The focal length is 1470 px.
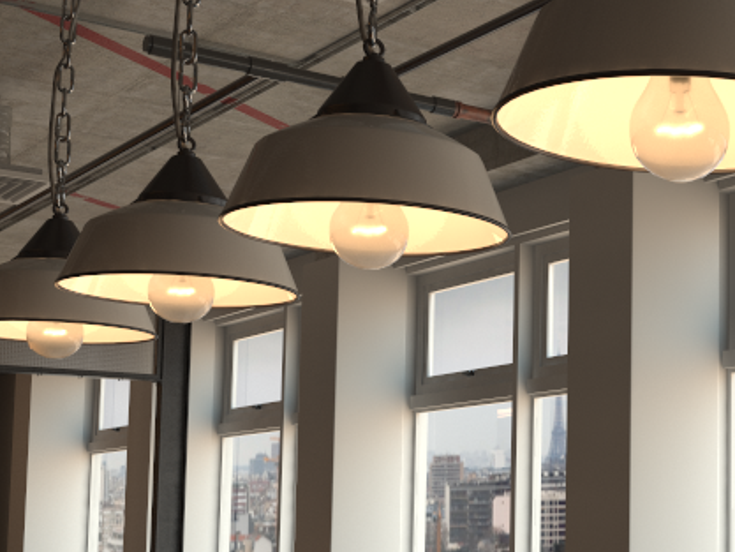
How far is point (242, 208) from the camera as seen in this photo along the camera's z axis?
194 cm

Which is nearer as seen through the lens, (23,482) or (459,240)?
(459,240)

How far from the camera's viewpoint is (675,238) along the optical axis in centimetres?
606

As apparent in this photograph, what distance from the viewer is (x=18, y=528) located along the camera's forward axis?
1341 cm

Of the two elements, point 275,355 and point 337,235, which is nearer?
point 337,235

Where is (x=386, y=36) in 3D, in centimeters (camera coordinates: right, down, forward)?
(9, -94, 615)

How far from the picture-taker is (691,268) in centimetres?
608

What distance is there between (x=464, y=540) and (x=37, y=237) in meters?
5.13

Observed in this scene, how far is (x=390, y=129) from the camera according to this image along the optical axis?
6.29 ft

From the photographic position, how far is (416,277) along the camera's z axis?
8745 mm

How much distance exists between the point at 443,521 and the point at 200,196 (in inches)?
231

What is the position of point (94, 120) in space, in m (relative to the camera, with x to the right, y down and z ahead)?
(-1.19, -0.71, 7.78)

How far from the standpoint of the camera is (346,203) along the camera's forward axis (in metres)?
2.01

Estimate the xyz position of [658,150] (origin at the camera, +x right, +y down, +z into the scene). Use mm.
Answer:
(268, -123, 1411)

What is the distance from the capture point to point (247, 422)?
1065 centimetres

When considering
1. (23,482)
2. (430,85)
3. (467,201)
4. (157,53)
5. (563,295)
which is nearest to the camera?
(467,201)

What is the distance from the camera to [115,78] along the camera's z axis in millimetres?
7050

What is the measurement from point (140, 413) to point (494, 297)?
12.6 ft

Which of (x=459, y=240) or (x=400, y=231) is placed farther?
(x=459, y=240)

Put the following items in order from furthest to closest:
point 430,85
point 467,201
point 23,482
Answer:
point 23,482 > point 430,85 > point 467,201

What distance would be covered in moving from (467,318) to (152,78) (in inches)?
84.3

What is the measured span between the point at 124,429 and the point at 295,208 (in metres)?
11.0

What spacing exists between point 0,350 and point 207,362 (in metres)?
1.66
